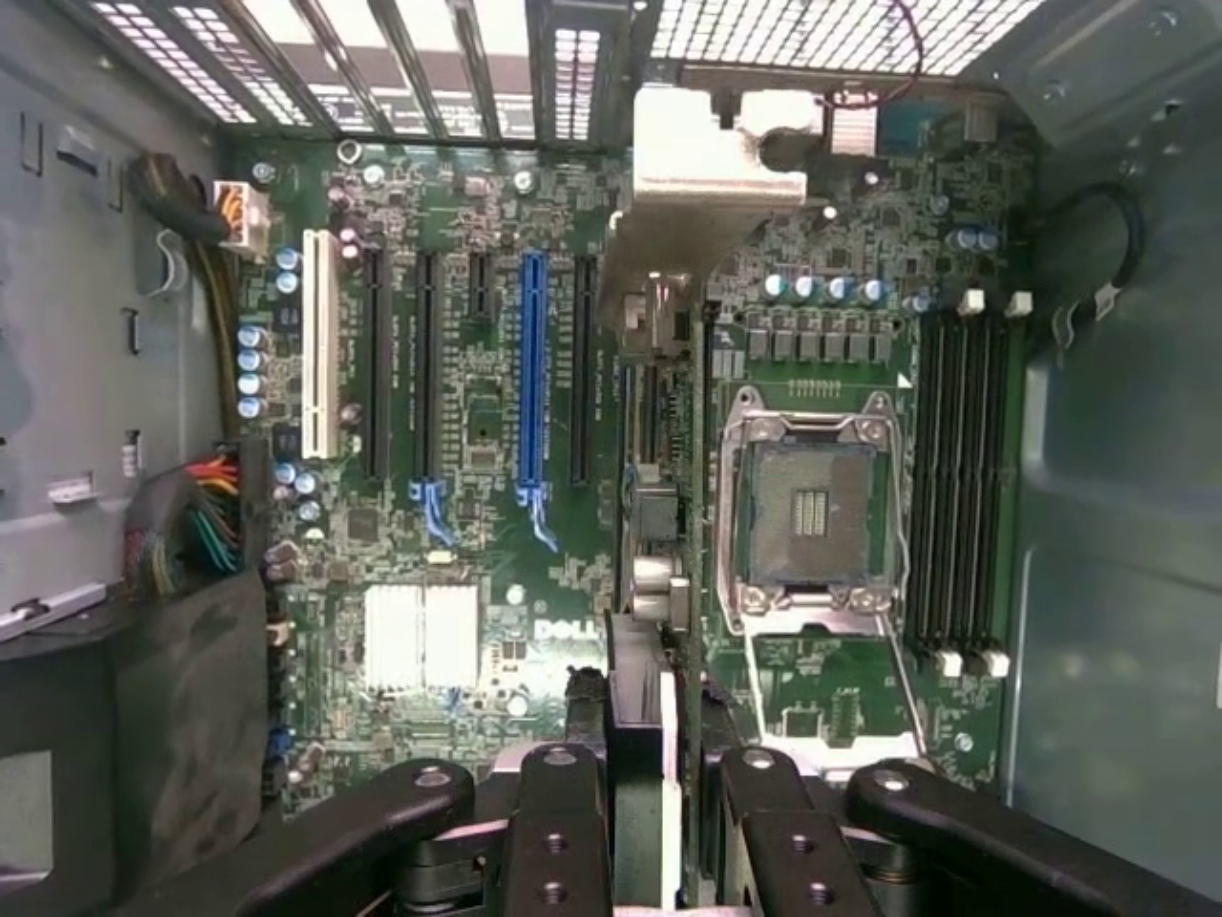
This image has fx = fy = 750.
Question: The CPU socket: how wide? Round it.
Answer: 3 inches

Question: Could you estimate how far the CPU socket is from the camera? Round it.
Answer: 12 inches

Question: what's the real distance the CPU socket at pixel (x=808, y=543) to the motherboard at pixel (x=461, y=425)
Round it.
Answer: 6 inches

